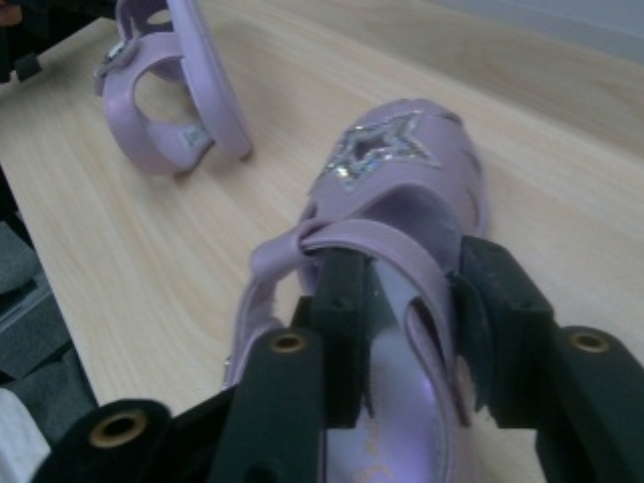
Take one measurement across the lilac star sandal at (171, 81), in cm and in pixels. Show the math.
Physical size ≈ 5.8 cm
Endpoints: (104, 107), (219, 64)
Size in pixels = √((219 - 104)² + (107 - 64)²) = 123 px
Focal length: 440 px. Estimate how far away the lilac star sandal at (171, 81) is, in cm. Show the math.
Depth = focal length × physical size / size in pixels = 440 × 5.8 / 123 = 20.7 cm
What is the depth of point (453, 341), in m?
0.090
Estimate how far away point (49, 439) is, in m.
0.287
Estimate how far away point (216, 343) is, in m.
0.183
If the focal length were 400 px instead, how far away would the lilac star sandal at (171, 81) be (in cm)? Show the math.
Depth = focal length × physical size / size in pixels = 400 × 5.8 / 123 = 18.9 cm
